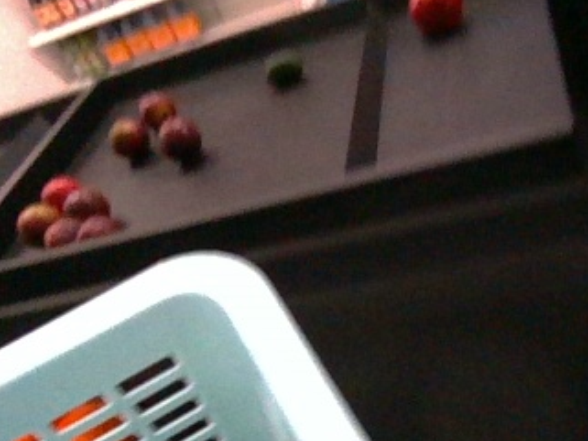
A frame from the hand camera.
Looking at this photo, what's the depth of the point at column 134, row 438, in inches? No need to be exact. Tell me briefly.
Close to 13 inches.

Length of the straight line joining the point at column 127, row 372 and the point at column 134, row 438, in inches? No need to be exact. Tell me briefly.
Just about 2 inches.

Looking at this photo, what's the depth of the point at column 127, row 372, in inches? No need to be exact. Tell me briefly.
Roughly 11 inches.

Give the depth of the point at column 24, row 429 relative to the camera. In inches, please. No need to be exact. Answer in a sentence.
That's 11 inches.

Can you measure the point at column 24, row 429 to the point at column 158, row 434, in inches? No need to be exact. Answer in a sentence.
My estimate is 2 inches.

